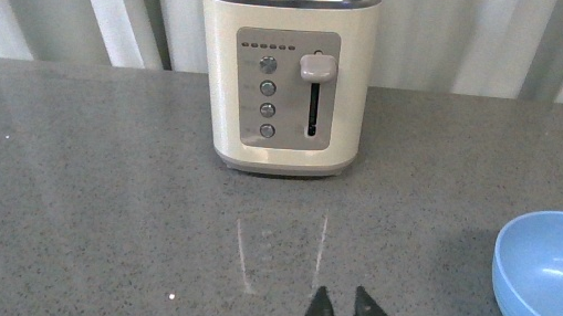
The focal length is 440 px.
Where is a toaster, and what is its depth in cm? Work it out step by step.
Position in the image: (292, 9)
Edges: (208, 58), (371, 58)
Apparent span = 371 - 208 = 163 px
Physical span ≈ 14.6 cm
Depth = focal length * physical span / apparent span = 440 * 14.6 / 163 = 39.4 cm
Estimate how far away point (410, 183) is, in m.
0.499
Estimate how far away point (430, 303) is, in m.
0.354
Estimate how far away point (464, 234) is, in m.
0.429
